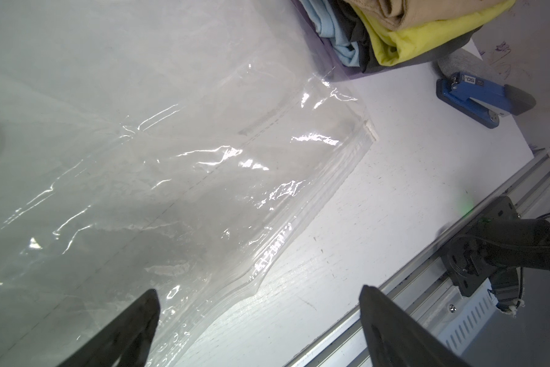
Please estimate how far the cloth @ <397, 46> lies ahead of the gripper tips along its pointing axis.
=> 20.8 cm.
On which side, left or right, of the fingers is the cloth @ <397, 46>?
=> Right.
